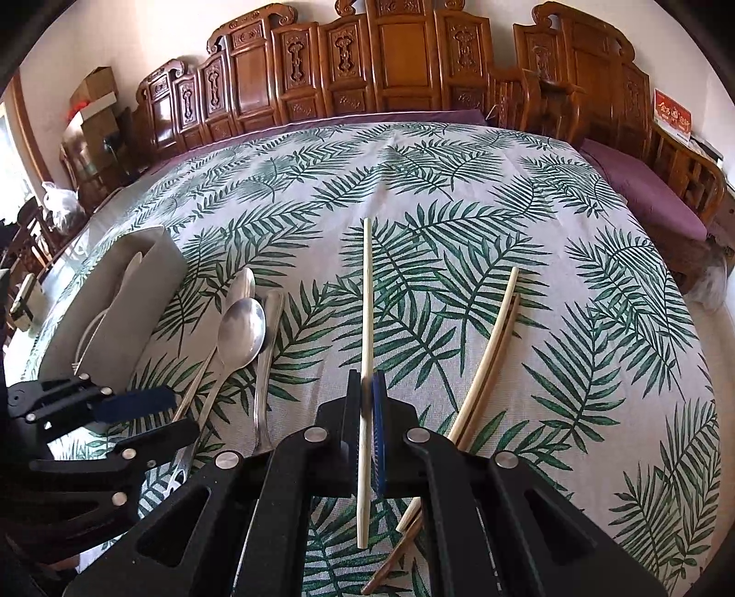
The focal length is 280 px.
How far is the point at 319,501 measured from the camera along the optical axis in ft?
0.40

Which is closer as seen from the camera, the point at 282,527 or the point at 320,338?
the point at 282,527

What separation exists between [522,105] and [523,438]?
27.18 inches

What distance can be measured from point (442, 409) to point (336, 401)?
0.239 feet

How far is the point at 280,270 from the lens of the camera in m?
0.23

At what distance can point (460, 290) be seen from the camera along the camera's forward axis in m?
0.19

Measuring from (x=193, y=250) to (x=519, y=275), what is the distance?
1.077 ft

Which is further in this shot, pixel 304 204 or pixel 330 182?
pixel 330 182

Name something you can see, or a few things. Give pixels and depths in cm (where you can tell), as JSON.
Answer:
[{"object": "palm-leaf cloth", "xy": [413, 183], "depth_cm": 29.6}, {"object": "pale chopstick", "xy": [366, 294]}]

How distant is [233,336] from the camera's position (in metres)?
0.19

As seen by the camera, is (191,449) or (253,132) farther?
(253,132)

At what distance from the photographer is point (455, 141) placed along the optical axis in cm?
38.0

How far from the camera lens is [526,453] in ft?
0.40

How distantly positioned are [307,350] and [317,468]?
0.12 m

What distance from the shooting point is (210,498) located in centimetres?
5.0

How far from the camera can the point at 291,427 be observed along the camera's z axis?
148 millimetres

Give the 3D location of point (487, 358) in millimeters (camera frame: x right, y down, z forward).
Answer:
(73, 29, 157)

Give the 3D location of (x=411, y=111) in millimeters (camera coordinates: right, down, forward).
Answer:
(182, -794, 918)
